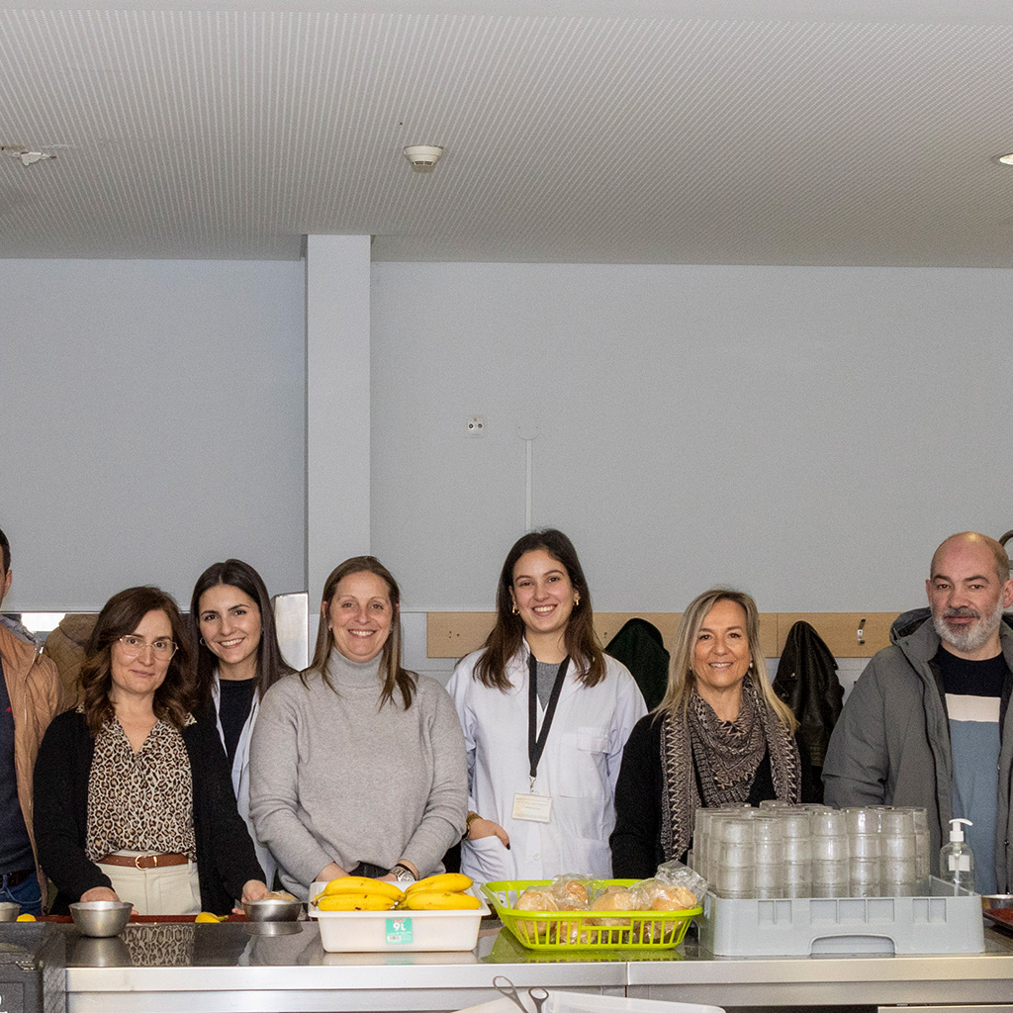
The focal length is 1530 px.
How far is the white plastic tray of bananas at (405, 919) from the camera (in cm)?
246.1
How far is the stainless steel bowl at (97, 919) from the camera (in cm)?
258.2
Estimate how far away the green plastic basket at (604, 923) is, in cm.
247.5
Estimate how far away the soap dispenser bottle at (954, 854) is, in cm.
261.7
